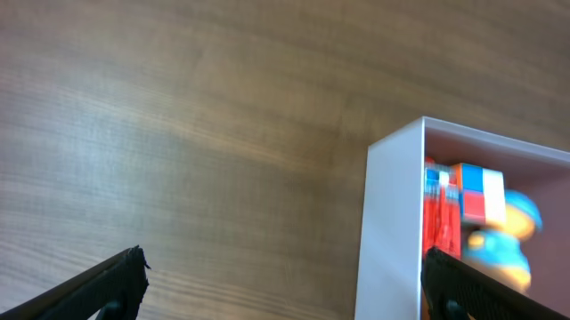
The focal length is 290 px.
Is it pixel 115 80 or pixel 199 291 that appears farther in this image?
pixel 115 80

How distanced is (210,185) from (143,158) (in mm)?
65

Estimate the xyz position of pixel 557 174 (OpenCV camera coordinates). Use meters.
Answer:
(0.274, 0.014, 0.288)

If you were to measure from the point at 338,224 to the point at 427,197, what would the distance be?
0.09 m

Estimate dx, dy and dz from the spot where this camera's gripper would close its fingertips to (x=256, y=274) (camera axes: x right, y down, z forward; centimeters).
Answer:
(-2.6, 7.0, 16.7)

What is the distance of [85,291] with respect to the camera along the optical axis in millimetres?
67

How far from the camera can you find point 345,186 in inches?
11.87

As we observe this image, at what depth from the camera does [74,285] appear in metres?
0.07

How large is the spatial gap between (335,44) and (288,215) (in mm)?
209

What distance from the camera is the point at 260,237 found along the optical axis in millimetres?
271

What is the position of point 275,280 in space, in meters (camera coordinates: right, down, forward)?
(-0.009, 0.110, 0.265)

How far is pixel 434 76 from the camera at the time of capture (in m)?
0.36

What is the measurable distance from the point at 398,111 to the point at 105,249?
1.076ft

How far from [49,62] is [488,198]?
0.43 metres

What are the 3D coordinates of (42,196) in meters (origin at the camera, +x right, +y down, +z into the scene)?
(-0.205, 0.030, 0.241)

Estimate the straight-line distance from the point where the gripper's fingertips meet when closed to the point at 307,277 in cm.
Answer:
19.3

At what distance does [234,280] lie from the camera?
0.26 metres

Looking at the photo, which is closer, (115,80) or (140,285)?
(140,285)

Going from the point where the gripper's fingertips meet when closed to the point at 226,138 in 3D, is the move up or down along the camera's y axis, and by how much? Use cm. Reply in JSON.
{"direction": "up", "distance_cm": 5.6}

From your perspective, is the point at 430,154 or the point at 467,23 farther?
the point at 467,23

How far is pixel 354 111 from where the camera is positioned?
0.33 meters

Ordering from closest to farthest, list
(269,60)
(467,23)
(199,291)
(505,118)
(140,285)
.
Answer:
(140,285) < (199,291) < (269,60) < (505,118) < (467,23)

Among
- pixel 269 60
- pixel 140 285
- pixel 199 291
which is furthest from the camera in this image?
pixel 269 60

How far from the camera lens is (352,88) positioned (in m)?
0.33

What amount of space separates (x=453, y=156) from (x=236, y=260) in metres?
0.23

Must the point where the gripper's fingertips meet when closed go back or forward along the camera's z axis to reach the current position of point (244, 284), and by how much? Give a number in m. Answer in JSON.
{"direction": "forward", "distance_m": 0.163}

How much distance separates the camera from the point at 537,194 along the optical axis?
1.007ft
